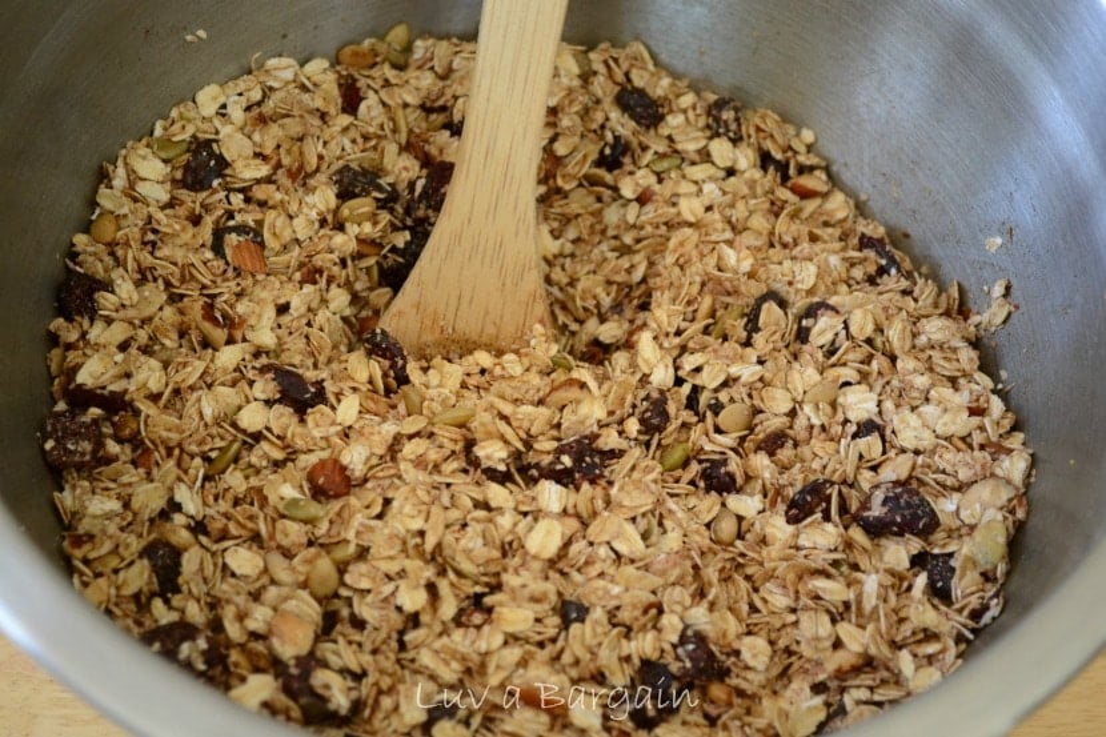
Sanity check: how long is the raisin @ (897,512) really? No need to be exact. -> 2 cm.
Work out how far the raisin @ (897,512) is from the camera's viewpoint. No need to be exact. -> 35 cm.
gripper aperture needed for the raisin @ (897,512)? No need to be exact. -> 1 cm.
